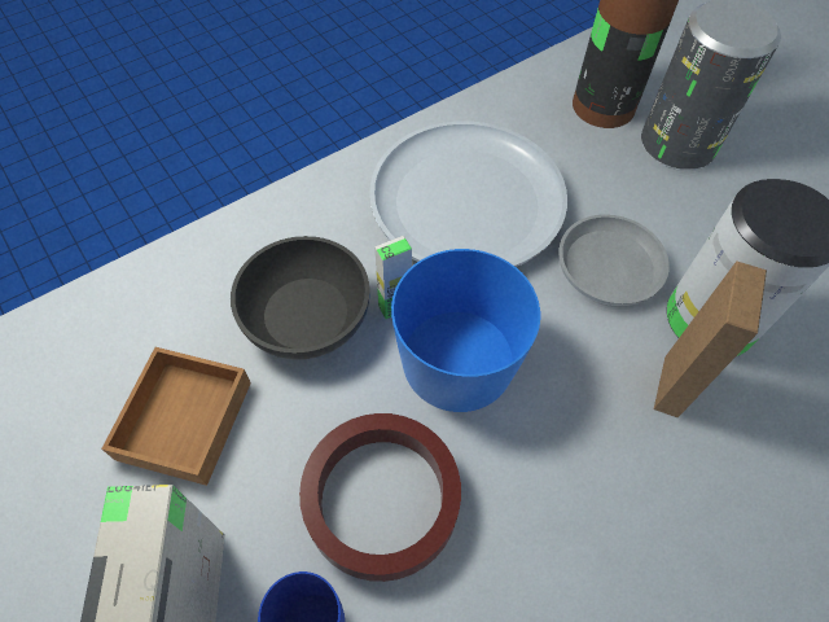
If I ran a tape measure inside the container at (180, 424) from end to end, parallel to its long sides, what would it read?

~69 mm

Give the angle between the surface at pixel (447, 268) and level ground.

~85 deg

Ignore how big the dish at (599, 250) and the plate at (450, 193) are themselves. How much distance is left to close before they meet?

~4 mm

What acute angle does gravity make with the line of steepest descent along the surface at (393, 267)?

~0 deg

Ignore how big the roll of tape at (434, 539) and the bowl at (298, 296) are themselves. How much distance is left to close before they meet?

~50 mm

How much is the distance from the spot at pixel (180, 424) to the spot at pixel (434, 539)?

~186 mm

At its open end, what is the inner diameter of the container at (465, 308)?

~90 mm

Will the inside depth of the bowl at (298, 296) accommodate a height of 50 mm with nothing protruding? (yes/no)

no

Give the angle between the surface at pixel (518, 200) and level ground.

~0 deg

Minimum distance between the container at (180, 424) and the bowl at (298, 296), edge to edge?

~17 mm

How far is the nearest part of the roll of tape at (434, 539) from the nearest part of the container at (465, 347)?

~21 mm

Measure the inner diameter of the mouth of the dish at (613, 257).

~78 mm

